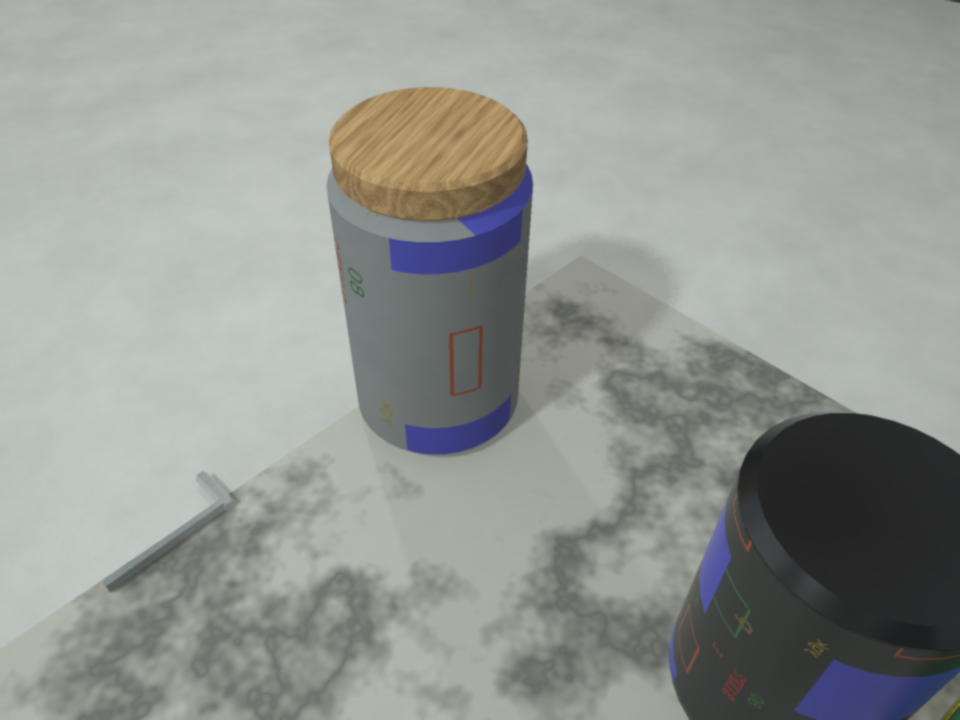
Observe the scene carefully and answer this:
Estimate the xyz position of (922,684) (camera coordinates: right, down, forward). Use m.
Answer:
(0.113, 0.083, 0.198)

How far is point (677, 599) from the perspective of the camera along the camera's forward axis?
0.306 meters

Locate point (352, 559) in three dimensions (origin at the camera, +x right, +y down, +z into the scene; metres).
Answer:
(-0.052, 0.081, 0.316)

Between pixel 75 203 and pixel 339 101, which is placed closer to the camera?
pixel 75 203

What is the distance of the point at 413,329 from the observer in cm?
29.3

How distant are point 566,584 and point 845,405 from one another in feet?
0.568

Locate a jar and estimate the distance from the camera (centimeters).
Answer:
(432, 262), 26.9 centimeters

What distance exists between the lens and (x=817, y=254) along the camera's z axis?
18.23 inches

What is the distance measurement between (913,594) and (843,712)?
4.6cm

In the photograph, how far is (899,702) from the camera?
206mm

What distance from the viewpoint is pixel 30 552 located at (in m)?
0.317

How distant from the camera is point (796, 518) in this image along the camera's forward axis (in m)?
0.203

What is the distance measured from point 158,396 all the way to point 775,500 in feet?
0.953

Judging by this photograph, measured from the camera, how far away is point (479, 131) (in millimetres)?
276

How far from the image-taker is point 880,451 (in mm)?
219

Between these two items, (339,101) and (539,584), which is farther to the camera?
(339,101)

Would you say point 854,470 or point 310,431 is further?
point 310,431

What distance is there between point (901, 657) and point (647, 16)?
64.9 centimetres
